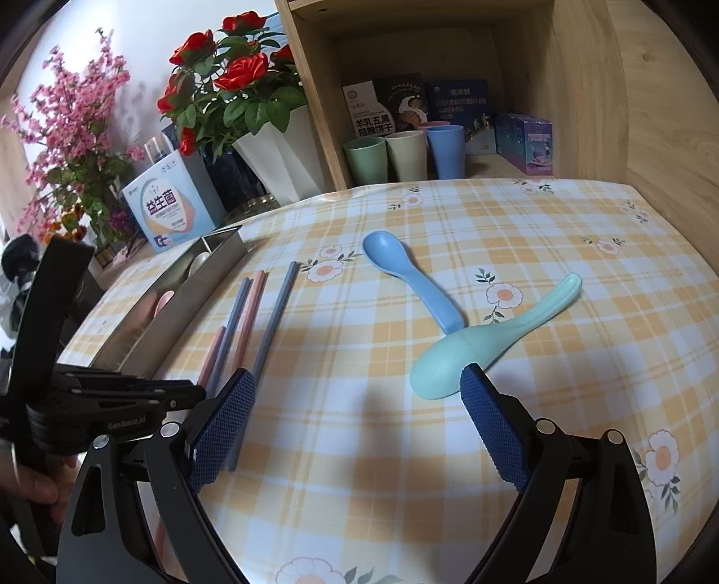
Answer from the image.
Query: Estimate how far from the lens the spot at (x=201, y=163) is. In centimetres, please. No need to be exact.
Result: around 55 cm
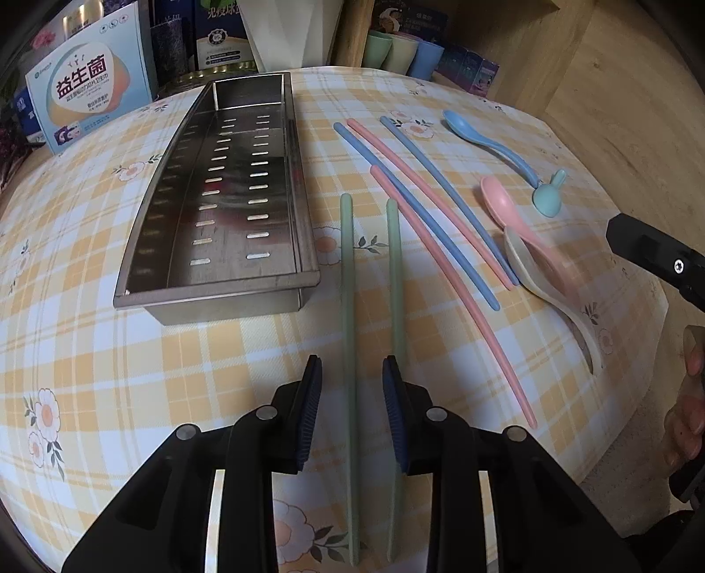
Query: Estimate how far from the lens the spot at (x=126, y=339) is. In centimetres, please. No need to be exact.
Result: around 12 cm
